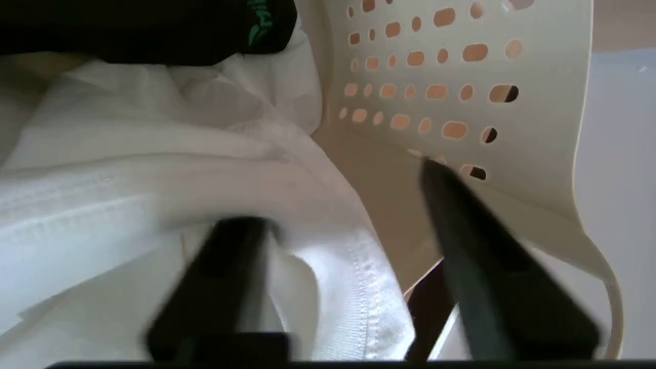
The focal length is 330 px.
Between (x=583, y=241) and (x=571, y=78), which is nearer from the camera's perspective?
(x=571, y=78)

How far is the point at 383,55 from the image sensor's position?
0.403 meters

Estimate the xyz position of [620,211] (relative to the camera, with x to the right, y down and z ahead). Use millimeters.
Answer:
(437, 39, 491)

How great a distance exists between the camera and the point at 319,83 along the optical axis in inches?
19.31

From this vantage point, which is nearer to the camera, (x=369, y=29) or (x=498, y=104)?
(x=498, y=104)

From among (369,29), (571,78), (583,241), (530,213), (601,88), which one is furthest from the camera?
(601,88)

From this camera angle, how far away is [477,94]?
354 mm

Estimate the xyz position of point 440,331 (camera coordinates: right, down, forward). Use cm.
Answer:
(21.6, 27.9, 63.4)

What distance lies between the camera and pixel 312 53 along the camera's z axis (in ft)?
1.496

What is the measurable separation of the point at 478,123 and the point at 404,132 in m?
0.097

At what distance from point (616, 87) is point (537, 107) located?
0.466 meters

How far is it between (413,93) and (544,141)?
0.201m

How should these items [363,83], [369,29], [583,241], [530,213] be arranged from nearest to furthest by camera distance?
[583,241], [530,213], [369,29], [363,83]

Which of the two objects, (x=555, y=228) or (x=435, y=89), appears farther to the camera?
(x=435, y=89)

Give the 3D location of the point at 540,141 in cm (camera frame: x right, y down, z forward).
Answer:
(16.1, -3.3, 25.0)

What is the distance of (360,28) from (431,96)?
120mm

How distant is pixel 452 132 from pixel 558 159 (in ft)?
0.530

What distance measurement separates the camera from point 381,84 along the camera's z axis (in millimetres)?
440

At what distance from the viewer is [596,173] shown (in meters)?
0.535

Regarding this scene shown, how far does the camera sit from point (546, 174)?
24.8cm

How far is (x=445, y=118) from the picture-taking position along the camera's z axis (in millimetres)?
399

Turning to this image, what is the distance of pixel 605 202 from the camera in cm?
51.1

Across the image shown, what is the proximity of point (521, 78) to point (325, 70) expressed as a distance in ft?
0.921
